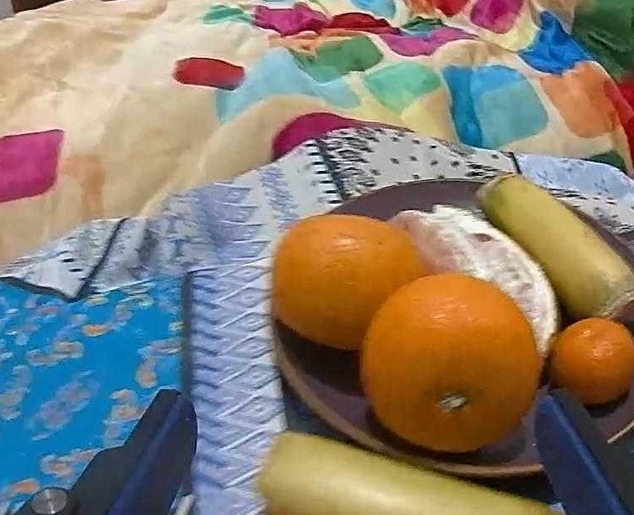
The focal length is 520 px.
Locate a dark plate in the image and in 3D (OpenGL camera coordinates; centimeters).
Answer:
(332, 404), at (0.6, -5.7, -19.6)

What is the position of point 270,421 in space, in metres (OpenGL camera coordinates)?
(-0.021, -0.070, -0.214)

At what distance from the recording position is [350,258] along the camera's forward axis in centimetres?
19.6

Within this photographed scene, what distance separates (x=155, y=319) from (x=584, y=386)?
207 mm

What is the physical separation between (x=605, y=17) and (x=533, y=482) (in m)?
0.661

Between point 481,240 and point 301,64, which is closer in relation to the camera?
point 481,240

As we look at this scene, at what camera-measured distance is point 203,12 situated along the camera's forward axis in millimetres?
764

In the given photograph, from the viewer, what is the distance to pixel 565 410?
97mm

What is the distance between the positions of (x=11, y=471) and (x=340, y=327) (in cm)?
16.9

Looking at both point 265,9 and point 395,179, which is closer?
point 395,179

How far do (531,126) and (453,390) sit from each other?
1.441 feet

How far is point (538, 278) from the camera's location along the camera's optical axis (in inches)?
8.89

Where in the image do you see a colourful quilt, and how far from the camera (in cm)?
[366,73], 57.8 cm

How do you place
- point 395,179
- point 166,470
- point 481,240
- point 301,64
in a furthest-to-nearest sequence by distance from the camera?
point 301,64 > point 395,179 > point 481,240 > point 166,470

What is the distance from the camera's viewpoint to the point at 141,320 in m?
0.259

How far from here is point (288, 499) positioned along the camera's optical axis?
158mm

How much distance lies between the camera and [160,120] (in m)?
0.486

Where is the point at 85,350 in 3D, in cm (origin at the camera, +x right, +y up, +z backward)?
(-12.1, -4.8, -24.6)

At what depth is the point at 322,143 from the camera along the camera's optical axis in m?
0.414
